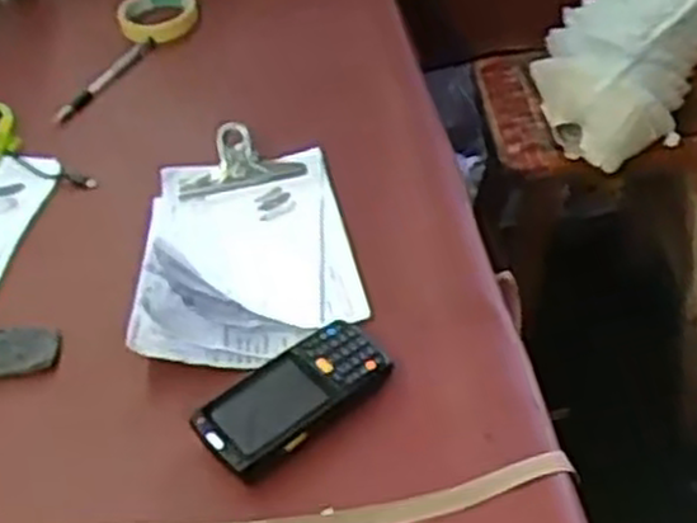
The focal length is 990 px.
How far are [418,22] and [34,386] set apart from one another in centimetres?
78.2

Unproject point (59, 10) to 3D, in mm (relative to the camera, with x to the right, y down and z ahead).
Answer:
(-352, -305, 1204)

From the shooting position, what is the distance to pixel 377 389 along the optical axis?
2.369 ft

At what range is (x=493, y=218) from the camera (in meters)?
1.667

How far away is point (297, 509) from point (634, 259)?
112.0 cm

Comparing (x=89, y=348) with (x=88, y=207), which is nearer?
(x=89, y=348)

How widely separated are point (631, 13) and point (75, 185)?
65.7 centimetres

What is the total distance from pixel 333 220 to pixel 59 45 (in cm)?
48.9

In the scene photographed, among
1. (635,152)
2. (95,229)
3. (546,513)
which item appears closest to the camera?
(546,513)

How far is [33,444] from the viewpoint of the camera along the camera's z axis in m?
0.712

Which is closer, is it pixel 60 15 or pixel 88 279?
pixel 88 279

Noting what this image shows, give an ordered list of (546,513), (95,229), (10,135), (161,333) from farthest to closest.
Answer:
(10,135), (95,229), (161,333), (546,513)

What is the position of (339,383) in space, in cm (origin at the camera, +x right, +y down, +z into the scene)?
(-0.6, 8.9, 71.8)

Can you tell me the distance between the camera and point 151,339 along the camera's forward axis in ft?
2.524

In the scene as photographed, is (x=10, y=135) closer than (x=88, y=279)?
No

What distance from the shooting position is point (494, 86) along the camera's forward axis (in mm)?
1290

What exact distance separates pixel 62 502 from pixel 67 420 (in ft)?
0.217

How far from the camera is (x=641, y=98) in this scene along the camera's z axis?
3.678ft

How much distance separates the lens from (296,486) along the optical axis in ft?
2.199

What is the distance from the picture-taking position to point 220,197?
0.912 metres

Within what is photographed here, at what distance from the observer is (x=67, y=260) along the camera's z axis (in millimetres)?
866

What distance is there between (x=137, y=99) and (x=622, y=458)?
2.705 feet

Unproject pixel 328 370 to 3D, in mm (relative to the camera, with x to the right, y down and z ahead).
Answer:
(-15, 79, 727)
